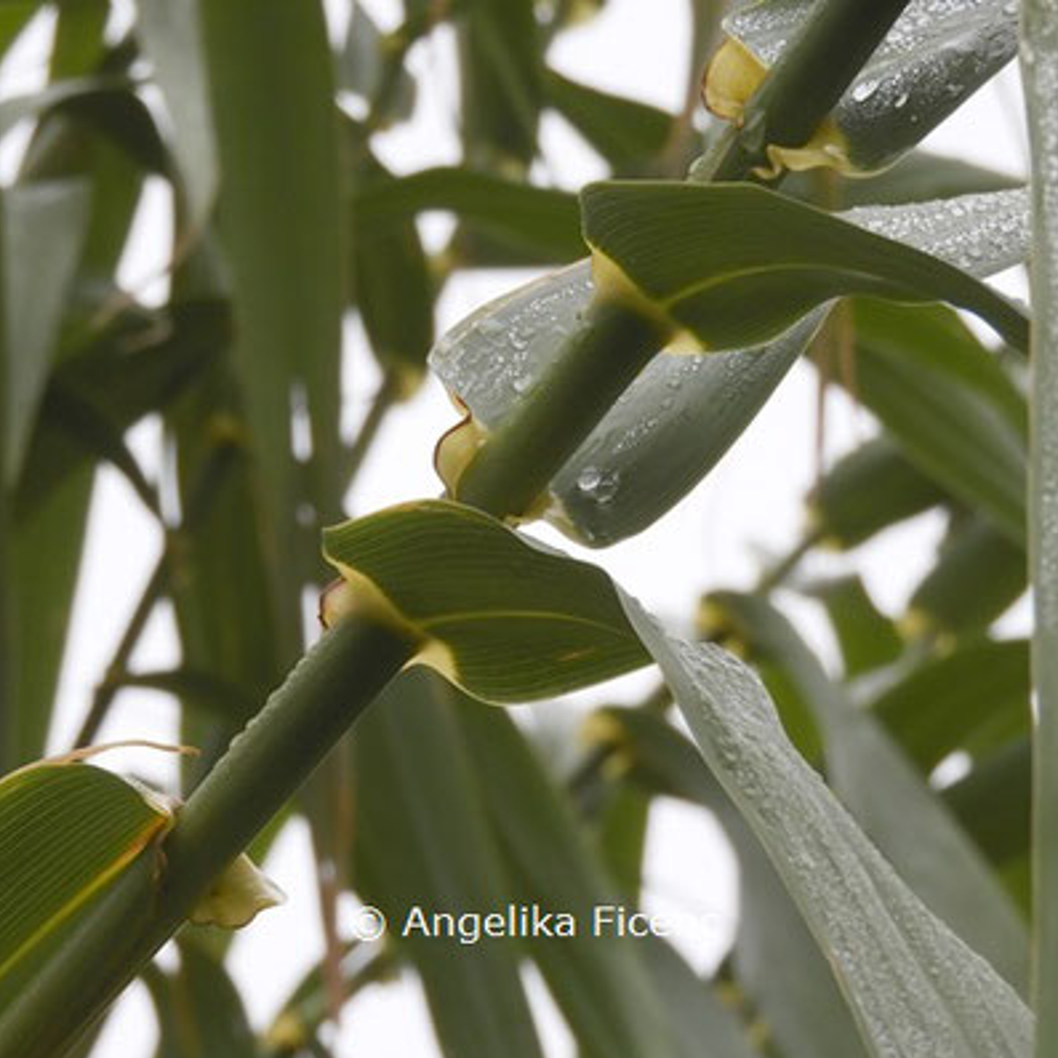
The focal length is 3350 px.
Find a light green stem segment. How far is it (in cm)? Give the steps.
Pixel: (278, 752)
Edges: (166, 912), (385, 624)
Size in pixels = √((385 - 166)² + (912 - 624)²) = 362 px
True size ≈ 9.8 cm
Distance from the camera = focal length · true size / size in pixels = 3350 · 9.8 / 362 = 90.7 cm
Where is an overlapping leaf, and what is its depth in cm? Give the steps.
Pixel: (680, 390)
Edges: (489, 427), (1022, 230)
Size in pixels = √((1022 - 489)² + (427 - 230)²) = 568 px
True size ≈ 17.1 cm
Distance from the camera = focal length · true size / size in pixels = 3350 · 17.1 / 568 = 100.9 cm
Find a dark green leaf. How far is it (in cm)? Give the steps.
Pixel: (758, 262)
Edges: (587, 241), (1024, 321)
Size in pixels = √((1024 - 587)² + (321 - 241)²) = 444 px
True size ≈ 12.0 cm
Distance from the camera = focal length · true size / size in pixels = 3350 · 12.0 / 444 = 90.5 cm
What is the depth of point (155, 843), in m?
0.931
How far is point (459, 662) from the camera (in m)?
0.971
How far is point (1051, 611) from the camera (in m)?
0.692
